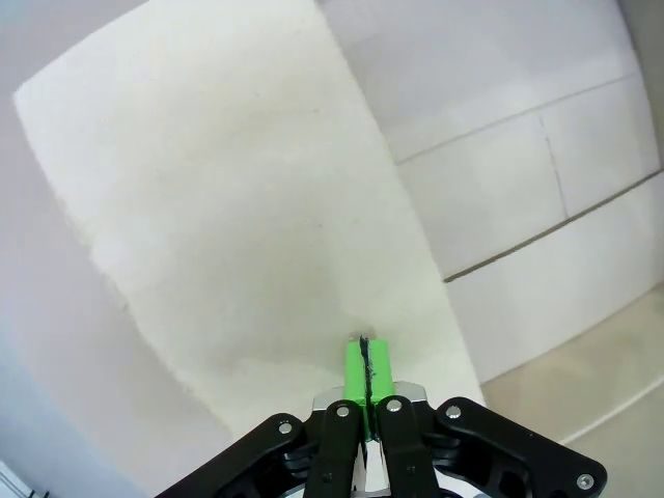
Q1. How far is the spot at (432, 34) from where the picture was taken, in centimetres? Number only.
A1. 21.3

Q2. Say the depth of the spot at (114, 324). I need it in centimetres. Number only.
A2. 30.3

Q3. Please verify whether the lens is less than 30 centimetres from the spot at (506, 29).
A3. yes

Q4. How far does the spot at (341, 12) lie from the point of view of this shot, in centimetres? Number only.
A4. 21.0

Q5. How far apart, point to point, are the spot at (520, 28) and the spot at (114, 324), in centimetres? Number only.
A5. 41.1

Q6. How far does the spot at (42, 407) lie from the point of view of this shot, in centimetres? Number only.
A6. 158.1

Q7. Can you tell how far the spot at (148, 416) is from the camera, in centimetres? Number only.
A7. 34.9

